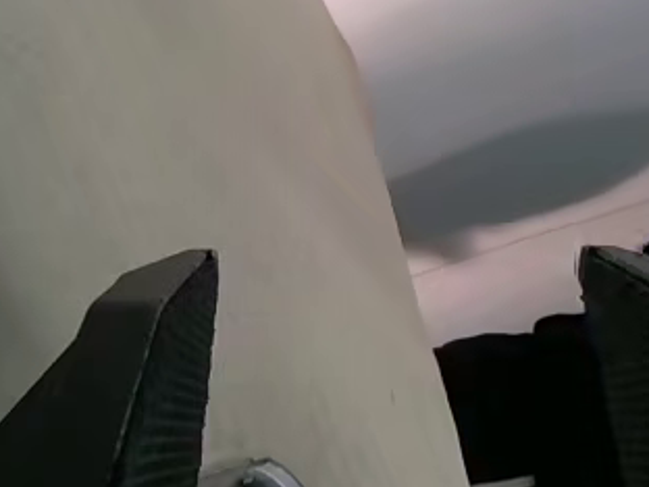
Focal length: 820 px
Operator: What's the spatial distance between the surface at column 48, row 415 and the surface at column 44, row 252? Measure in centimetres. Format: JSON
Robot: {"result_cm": 7.5}
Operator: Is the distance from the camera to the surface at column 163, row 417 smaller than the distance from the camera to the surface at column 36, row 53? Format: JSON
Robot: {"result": true}
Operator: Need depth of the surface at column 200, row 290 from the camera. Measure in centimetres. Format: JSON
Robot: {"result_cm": 9.6}
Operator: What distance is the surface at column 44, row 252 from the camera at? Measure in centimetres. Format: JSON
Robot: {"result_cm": 13.8}
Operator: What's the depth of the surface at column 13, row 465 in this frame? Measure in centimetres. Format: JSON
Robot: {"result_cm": 6.5}
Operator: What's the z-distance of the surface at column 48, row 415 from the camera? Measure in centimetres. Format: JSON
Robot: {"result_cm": 6.9}
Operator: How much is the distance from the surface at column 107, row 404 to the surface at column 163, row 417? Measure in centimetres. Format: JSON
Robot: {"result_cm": 0.9}
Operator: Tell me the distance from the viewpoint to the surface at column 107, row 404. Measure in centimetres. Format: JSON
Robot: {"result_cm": 6.8}
